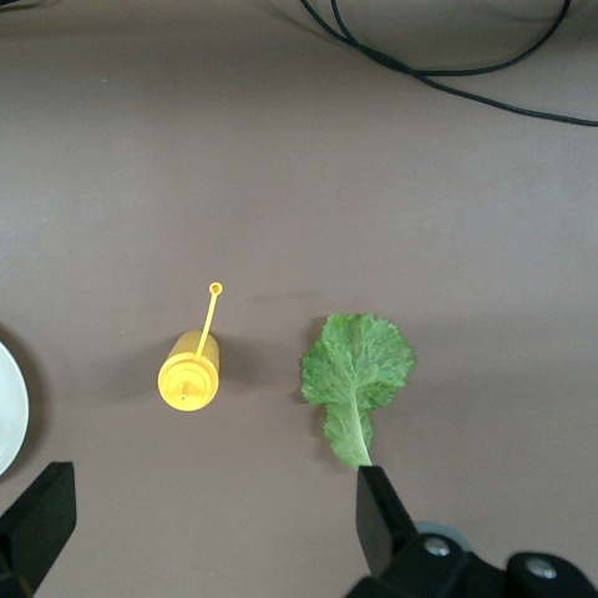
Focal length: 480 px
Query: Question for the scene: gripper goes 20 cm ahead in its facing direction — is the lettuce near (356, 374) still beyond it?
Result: Yes.
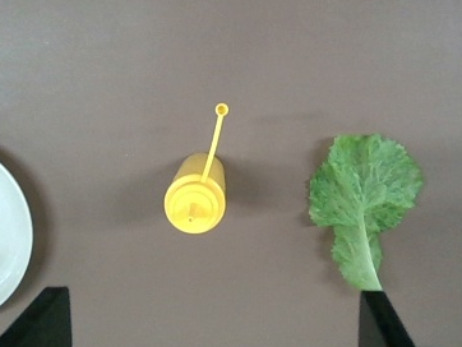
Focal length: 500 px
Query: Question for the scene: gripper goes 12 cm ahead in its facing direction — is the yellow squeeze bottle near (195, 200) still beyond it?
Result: Yes.
